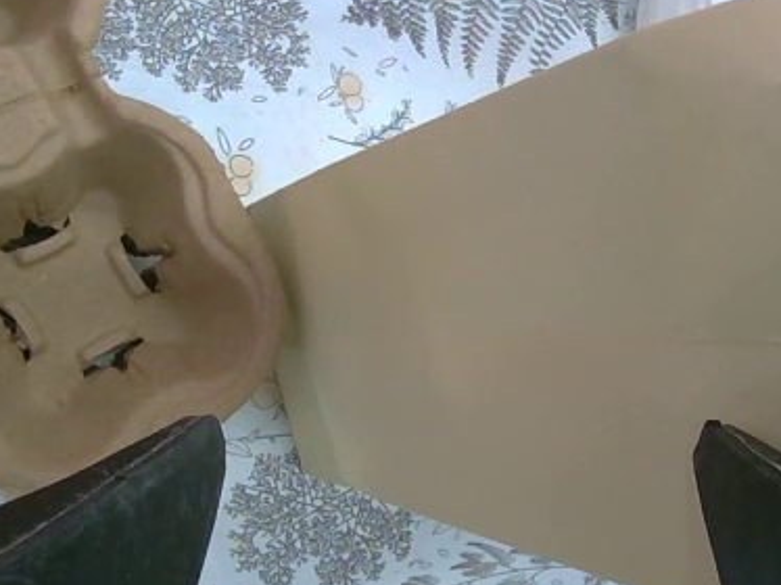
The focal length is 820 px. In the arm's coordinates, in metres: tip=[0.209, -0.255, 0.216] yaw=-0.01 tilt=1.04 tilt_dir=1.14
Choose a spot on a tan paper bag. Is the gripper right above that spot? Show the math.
Tan paper bag: pixel (681, 230)
Going straight down, the gripper lands at: (229, 411)
Offset right in the image ~ 0.025 m
Offset up in the image ~ 0.037 m
Image right, in the arm's axes = (cos(yaw), sin(yaw)) = (cos(-0.01), sin(-0.01)) = (1.000, -0.010)
Image up, in the arm's axes = (-sin(yaw), cos(yaw)) = (0.010, 1.000)
Move = offset right * image right + offset up * image up = 0.025 * (1.000, -0.010) + 0.037 * (0.010, 1.000) = (0.025, 0.037) m
Goal = tip + move = (0.209, -0.255) + (0.025, 0.037) = (0.234, -0.218) m
Length of the move = sqrt(0.025**2 + 0.037**2) = 0.045 m
Lined up (within 0.02 m)? 0.045 >= 0.02, so no
